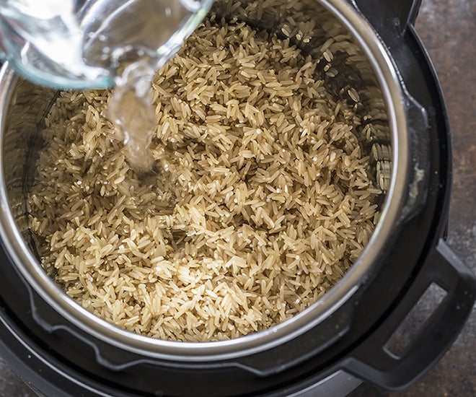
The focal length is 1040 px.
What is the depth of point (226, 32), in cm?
65.2
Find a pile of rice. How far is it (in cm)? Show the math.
Location: (207, 192)
Opposite edges: (42, 261), (357, 134)
Size in the image = √((357 − 42)² + (261 − 134)²) = 340 px
True size ≈ 20.5 cm
Distance from the camera = focal length × true size ÷ size in the image = 1040 × 20.5 ÷ 340 = 62.7 cm
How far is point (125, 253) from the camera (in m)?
0.622
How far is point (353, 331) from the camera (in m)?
0.568
